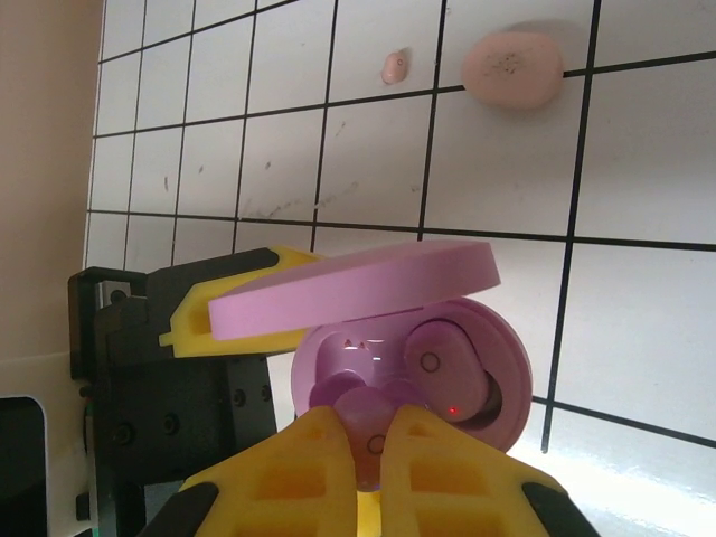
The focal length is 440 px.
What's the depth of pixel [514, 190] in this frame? 28.3 centimeters
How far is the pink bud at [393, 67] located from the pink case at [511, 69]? 9.6 centimeters
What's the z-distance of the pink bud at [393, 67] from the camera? 32.2 centimeters
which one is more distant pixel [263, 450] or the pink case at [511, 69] the pink case at [511, 69]
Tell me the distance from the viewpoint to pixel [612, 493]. 24.8 centimeters
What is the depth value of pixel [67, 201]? 63.6 centimeters
